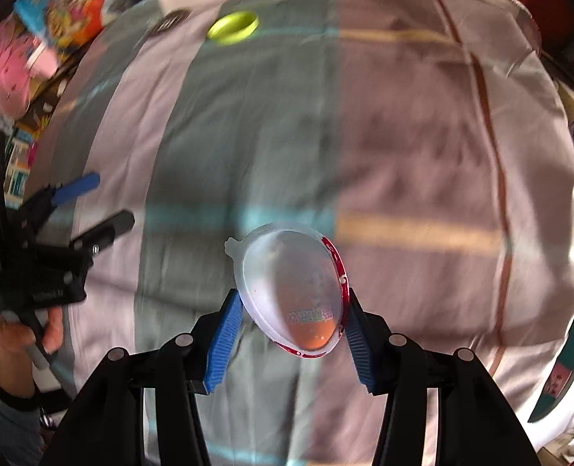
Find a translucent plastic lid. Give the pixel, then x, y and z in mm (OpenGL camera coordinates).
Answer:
(290, 288), at (2, -26, -111)

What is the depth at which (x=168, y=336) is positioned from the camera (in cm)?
15.9

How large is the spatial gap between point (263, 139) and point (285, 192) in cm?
4.7

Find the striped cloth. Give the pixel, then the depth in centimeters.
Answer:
(412, 159), 15.1 centimeters

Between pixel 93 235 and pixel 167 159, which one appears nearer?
pixel 93 235

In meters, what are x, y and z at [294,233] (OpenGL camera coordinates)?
(0.003, 0.000, -0.109)

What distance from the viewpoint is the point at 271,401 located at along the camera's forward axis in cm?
14.3

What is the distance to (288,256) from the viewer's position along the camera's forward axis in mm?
112

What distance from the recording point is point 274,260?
11.3 cm

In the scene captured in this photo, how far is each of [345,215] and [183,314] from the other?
0.444 ft

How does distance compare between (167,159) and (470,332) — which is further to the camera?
(167,159)

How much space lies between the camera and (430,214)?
0.144 m

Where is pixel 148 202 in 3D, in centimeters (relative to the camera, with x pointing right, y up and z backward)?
(-11.7, 2.6, -17.9)

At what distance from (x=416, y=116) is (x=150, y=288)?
25.3cm

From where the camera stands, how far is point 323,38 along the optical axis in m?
0.180

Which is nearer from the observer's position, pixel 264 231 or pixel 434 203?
pixel 264 231

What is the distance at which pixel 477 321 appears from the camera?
125 mm

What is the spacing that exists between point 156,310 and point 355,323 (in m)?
0.151

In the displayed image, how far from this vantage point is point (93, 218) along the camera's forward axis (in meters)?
0.190

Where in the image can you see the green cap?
(234,27)
